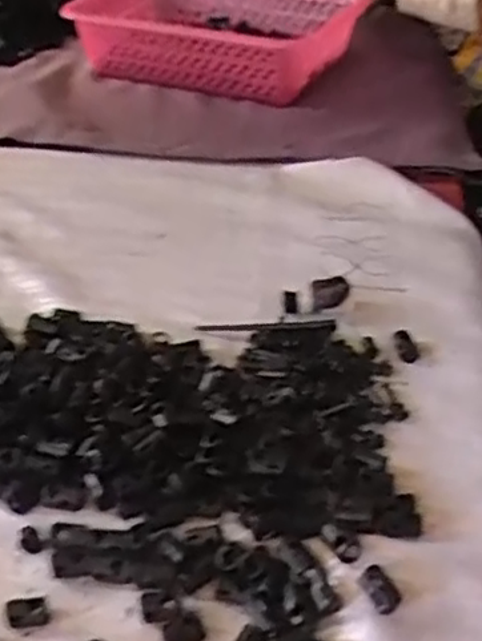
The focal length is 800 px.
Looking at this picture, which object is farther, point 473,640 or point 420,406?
point 420,406

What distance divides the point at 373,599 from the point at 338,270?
0.253 metres

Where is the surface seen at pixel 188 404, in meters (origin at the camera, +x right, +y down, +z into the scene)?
(-0.029, 0.047, 0.439)

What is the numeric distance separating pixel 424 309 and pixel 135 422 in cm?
20.2

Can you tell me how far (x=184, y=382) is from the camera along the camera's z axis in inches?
17.95

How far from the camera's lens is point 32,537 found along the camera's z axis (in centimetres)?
37.9

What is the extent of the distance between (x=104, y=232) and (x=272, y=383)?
0.743 feet

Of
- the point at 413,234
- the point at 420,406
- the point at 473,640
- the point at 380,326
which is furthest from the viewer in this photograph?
the point at 413,234

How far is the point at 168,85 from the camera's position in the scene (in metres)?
0.783

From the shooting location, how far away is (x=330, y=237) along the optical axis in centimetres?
57.0

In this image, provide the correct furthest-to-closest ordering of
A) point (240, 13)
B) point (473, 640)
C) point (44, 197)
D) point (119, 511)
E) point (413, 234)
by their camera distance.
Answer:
point (240, 13) > point (44, 197) > point (413, 234) > point (119, 511) > point (473, 640)

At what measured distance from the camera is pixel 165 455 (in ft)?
1.308

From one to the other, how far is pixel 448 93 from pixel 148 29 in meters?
0.283

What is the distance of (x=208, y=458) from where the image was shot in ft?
1.315

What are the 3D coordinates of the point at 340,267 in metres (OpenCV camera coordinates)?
(0.068, -0.036, 0.546)

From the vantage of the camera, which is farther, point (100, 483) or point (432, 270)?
point (432, 270)

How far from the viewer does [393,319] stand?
506mm

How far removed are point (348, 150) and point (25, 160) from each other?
0.280 metres

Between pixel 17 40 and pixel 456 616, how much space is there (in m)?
0.771

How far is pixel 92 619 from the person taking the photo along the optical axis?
1.164 feet

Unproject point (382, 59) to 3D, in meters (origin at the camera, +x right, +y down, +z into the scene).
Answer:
(0.129, -0.237, 0.722)

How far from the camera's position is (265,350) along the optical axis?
0.475m

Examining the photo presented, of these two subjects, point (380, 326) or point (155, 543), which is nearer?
point (155, 543)
